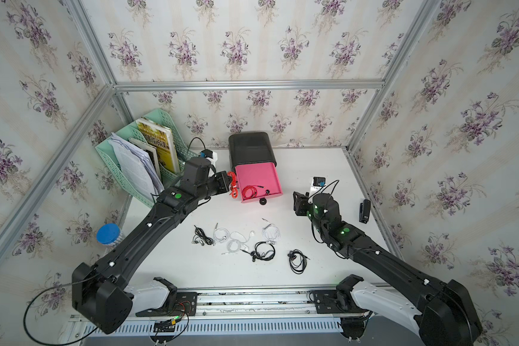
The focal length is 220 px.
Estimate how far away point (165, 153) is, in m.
0.999
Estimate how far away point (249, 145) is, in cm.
101.0
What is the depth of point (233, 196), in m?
0.780
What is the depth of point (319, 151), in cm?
123.8
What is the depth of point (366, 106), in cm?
106.2
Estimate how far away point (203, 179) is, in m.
0.589
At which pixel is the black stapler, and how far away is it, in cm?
(364, 207), 95.4 cm
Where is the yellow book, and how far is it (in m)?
(161, 137), 0.935 m
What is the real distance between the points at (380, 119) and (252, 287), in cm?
94.3
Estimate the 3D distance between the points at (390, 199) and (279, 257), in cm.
57.0
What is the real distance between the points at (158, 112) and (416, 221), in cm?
118.1
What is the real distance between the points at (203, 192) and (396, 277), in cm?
49.3
